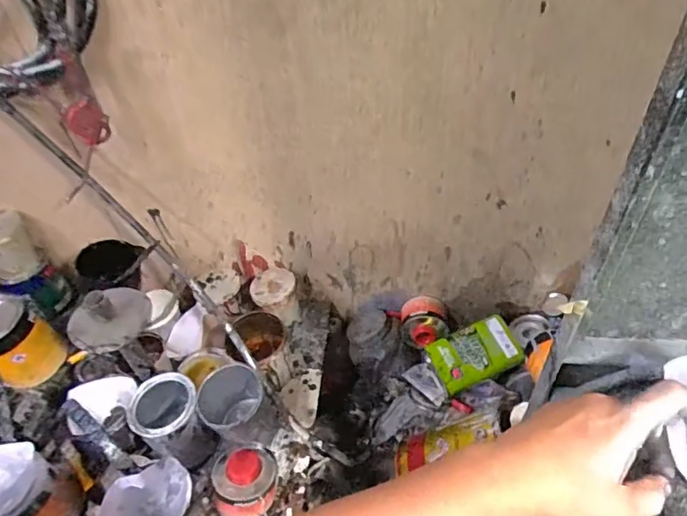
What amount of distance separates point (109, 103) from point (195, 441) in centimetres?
56.0

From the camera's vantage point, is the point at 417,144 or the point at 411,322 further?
the point at 411,322

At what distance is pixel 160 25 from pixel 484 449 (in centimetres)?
70.8

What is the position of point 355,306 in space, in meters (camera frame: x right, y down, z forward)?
(0.028, 0.110, 1.166)

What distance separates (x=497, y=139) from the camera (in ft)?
2.734

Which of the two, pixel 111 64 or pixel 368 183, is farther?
pixel 368 183

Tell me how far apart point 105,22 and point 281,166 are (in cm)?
32.6

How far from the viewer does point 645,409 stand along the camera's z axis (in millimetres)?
328

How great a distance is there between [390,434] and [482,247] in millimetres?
431

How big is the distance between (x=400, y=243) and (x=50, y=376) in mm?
682

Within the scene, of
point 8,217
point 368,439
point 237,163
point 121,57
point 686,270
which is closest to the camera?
point 686,270

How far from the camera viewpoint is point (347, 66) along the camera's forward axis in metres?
0.772

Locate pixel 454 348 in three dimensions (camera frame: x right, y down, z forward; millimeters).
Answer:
(230, 188, 1053)

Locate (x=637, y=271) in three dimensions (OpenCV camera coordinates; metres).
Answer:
(0.230, 0.010, 0.388)

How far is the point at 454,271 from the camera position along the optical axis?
3.485 feet

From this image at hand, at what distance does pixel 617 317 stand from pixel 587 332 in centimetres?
3.3

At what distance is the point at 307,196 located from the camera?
96.0 cm

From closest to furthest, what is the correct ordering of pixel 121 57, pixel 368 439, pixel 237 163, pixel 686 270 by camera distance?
pixel 686 270
pixel 121 57
pixel 237 163
pixel 368 439

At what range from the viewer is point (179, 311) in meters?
1.090

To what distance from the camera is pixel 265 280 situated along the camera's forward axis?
41.96 inches

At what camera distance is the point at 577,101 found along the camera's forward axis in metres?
0.762

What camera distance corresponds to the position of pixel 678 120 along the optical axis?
11.41 inches
